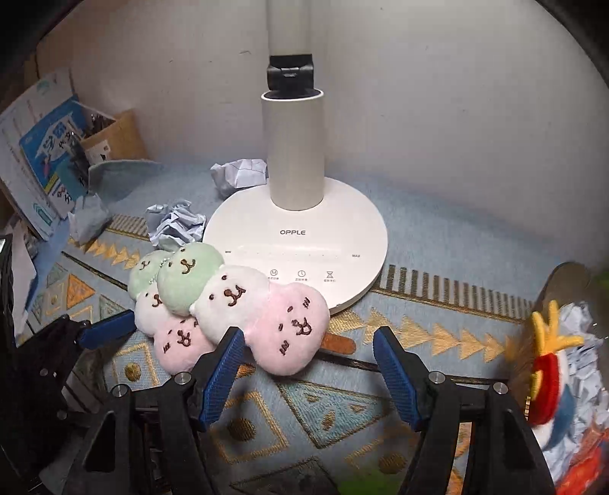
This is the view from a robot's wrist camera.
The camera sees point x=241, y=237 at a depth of seven inches.
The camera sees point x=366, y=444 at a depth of five inches.
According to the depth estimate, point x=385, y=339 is four inches from the camera.
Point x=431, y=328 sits six inches from the camera.
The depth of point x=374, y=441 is five inches.
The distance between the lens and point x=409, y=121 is seven inches.
